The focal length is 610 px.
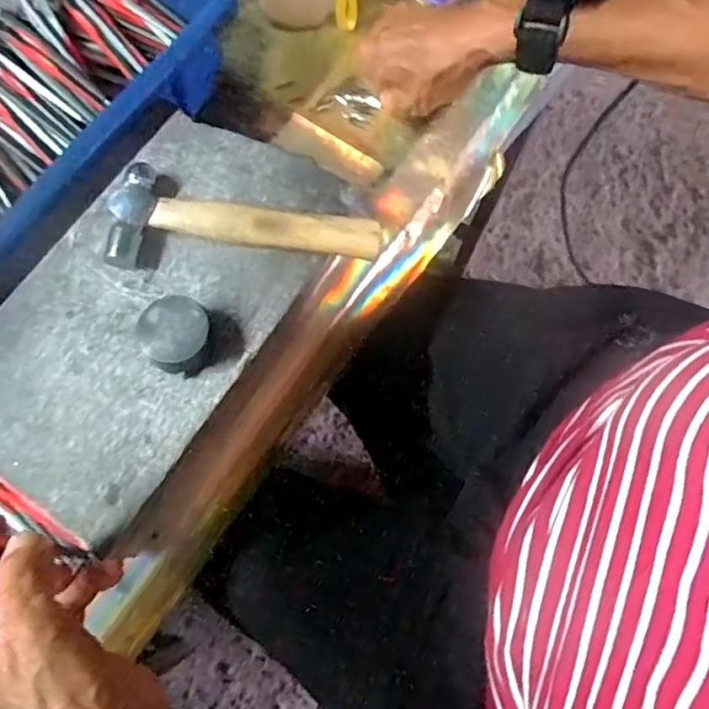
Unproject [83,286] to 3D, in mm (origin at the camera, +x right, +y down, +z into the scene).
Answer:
(-151, -38, 340)

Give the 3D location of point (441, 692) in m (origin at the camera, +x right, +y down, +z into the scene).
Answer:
(0.062, 0.241, 0.434)

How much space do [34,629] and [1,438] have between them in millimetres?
140

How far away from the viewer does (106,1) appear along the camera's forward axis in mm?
407

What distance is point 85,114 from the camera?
37.9 centimetres

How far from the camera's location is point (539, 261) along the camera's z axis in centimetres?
100.7

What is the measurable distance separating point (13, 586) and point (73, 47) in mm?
328

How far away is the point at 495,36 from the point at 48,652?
0.362 m

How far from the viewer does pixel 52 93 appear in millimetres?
378

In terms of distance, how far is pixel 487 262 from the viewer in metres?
1.003

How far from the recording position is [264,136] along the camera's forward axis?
0.443m

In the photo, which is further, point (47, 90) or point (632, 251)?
point (632, 251)

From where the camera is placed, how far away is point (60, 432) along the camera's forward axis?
12.07 inches

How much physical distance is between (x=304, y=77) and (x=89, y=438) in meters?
0.321

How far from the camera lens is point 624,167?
1063 mm

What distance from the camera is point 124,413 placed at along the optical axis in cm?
31.6

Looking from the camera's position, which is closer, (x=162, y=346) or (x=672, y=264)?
(x=162, y=346)

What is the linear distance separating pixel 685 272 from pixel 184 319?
975 millimetres

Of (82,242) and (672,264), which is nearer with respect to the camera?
(82,242)

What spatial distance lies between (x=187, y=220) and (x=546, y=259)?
786 millimetres

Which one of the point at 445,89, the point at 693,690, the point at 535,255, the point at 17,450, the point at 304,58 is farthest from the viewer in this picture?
the point at 535,255

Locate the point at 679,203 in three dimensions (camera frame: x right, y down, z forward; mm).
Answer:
(565, -263, 1060)

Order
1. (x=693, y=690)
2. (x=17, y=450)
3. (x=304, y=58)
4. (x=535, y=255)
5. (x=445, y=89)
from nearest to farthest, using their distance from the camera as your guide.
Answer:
(x=693, y=690) < (x=17, y=450) < (x=445, y=89) < (x=304, y=58) < (x=535, y=255)
